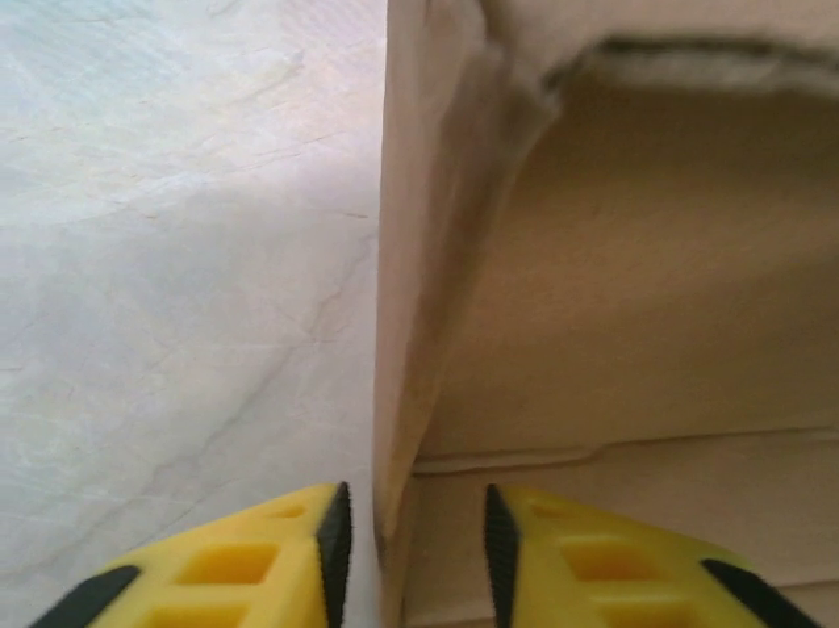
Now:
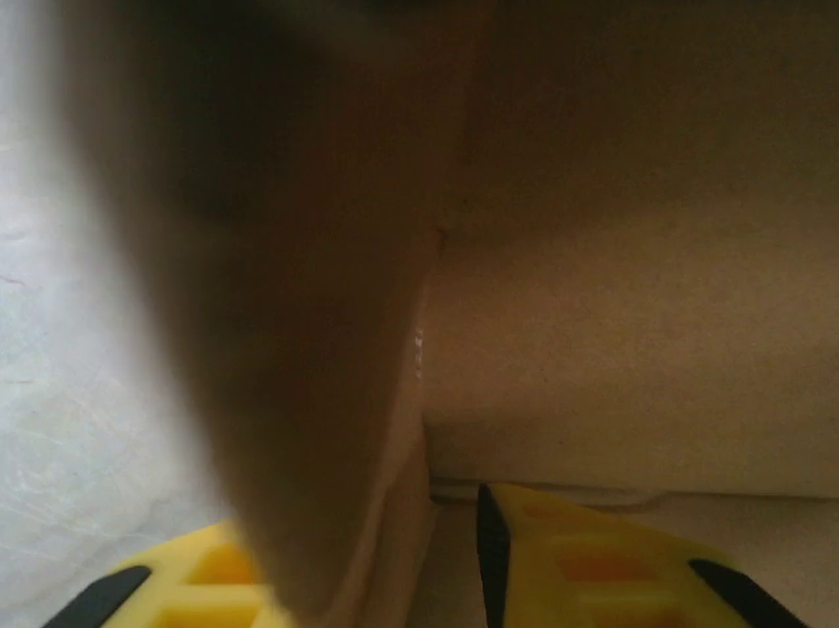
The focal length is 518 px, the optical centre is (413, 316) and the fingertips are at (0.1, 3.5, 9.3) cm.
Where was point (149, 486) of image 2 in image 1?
[151, 454]
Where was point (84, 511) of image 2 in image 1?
[90, 480]
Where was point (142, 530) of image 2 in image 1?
[148, 492]
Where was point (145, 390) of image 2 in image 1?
[137, 371]
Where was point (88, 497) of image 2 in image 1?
[92, 467]
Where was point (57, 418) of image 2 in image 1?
[52, 400]
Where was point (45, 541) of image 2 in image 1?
[54, 509]
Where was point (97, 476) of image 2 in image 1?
[99, 448]
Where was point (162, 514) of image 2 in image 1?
[166, 477]
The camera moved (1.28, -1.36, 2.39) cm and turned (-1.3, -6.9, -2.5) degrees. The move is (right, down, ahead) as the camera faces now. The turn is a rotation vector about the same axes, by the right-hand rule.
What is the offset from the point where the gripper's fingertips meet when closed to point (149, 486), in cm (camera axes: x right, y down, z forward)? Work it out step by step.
Match in image 1: (151, 454)
Lens distortion: small
With the camera's turn undone = (151, 454) rotated by (1.3, 6.9, 2.5) degrees = (221, 425)
Parallax in x = 221 − 149 = 72 px
Pixels from centre = 221 − 413 = -192 px
Depth = (focal length × move right − pixels from centre × move ahead) / parallax = (518 × 1.28 − (-192) × 2.39) / 72 = (663.04 − (-458.88)) / 72 = 1121.92 / 72 = 15.6 cm
Right of the camera = (x − centre x) × depth / focal length = (149 − 413) × 15.6 / 518 = -8.0 cm
Down from the camera = (y − centre y) × depth / focal length = (486 − 316) × 15.6 / 518 = 5.1 cm
Offset = (right, down, depth) − fingertips = (-8.0, 5.1, 15.6) − (0.1, 3.5, 9.3) = (-8.1, 1.6, 6.3) cm
Between the fingers? no
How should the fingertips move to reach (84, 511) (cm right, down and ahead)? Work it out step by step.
Match in image 1: (90, 480)
Lens distortion: small
With the camera's turn undone = (90, 480) rotated by (1.3, 6.9, 2.5) degrees = (167, 445)
Parallax in x = 167 − 84 = 83 px
Pixels from centre = 167 − 413 = -246 px
Depth = (focal length × move right − pixels from centre × move ahead) / parallax = (518 × 1.28 − (-246) × 2.39) / 83 = (663.04 − (-587.94)) / 83 = 1250.98 / 83 = 15.1 cm
Right of the camera ≈ -9.7 cm
Down from the camera ≈ 5.8 cm
Offset = (right, down, depth) − fingertips = (-9.7, 5.8, 15.1) − (0.1, 3.5, 9.3) = (-9.8, 2.3, 5.8) cm
Between the fingers? no
